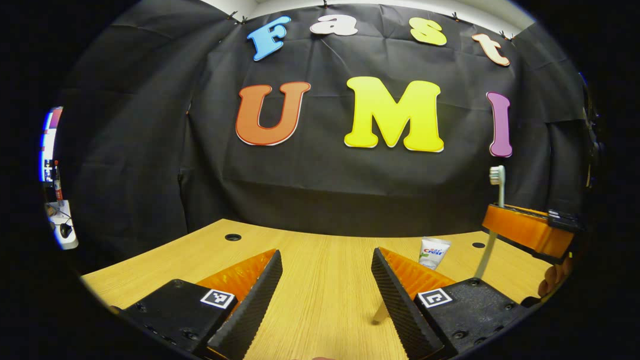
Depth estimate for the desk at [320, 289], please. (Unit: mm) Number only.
301
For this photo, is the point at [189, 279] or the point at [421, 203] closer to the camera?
point at [189, 279]
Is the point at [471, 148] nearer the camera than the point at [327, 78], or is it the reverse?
point at [471, 148]
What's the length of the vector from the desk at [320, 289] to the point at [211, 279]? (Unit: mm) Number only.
278
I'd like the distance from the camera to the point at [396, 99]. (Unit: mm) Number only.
550
